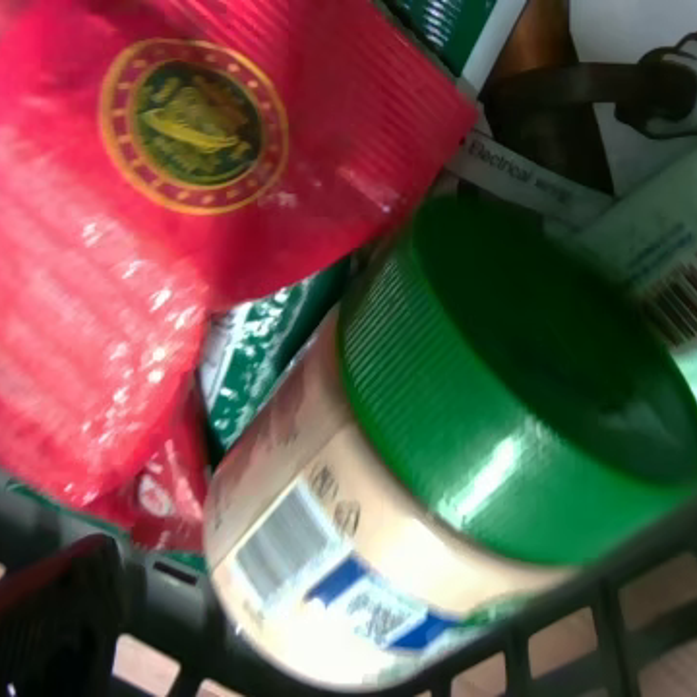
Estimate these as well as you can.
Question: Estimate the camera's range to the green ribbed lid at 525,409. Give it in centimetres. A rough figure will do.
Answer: ~8 cm

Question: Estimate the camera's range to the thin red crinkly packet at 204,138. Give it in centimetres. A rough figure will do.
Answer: ~10 cm

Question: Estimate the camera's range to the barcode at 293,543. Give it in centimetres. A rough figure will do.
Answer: ~11 cm

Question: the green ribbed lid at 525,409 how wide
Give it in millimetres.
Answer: ~55 mm

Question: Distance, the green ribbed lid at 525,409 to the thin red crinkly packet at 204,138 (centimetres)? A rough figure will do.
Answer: ~7 cm

